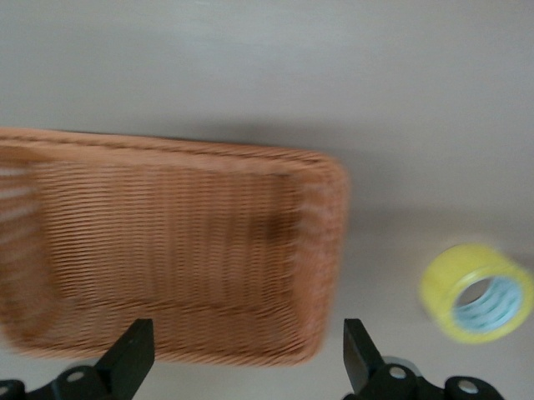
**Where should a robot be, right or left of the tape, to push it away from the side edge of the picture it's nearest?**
right

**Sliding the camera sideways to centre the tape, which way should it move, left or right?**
right

